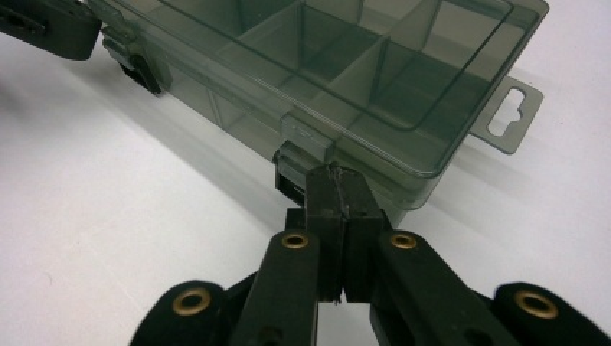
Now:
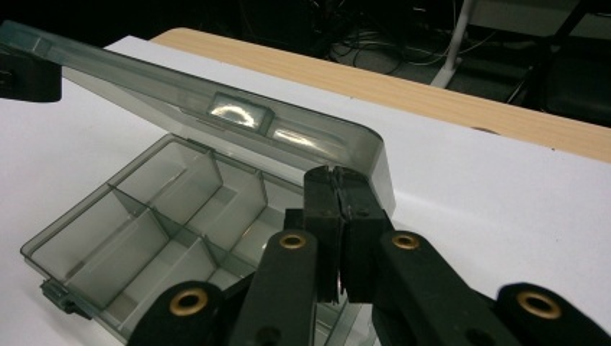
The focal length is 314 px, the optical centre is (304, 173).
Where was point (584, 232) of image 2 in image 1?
out of view
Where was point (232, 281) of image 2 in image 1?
[318, 83]
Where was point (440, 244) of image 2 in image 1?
[574, 85]
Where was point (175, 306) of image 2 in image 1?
on the gripper
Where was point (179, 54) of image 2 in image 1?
out of view
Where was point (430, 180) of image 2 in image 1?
[559, 27]
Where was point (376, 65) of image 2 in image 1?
out of view
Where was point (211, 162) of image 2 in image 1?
out of view
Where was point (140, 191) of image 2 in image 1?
out of view
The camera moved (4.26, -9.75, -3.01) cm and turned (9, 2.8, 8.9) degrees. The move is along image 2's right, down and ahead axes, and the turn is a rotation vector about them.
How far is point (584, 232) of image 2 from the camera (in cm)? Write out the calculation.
Same point in image 1: out of view, so can't triangulate
Depth by eye ≈ 22.7 cm
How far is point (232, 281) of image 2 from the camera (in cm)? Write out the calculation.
Same point in image 1: (318, 83)
Lens distortion: small
With the camera's turn undone = (318, 83) rotated by (-9, -2.8, -8.9) degrees = (293, 134)
Shift in y = 134 − 281 = -147 px
Pixels from centre = 134 − 173 = -39 px
Depth = (focal length × move down − pixels from centre × move ahead) / shift = (314 × (-9.75) − (-39) × (-3.01)) / (-147) = (-3061.5 − 117.39) / (-147) = -3178.89 / (-147) = 21.6 cm
